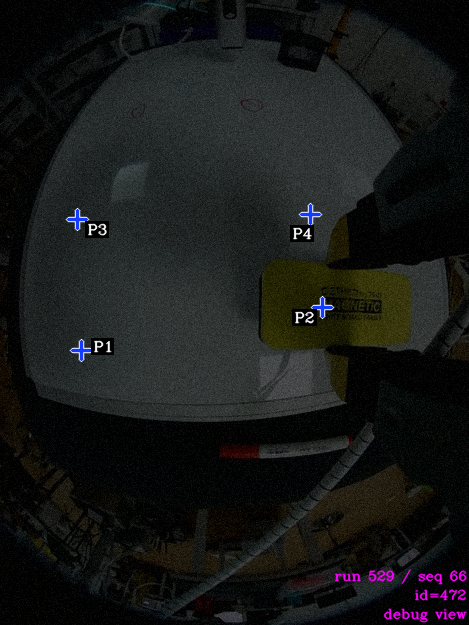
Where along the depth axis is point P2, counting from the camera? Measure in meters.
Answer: 0.097 m or so.
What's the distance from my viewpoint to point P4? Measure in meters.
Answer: Estimated at 0.169 m.
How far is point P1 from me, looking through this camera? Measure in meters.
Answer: Looks like 0.158 m.
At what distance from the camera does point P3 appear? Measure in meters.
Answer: 0.159 m from the camera.
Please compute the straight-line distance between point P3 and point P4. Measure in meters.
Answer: Estimated: 0.245 m.
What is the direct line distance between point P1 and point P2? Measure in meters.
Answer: roughly 0.213 m
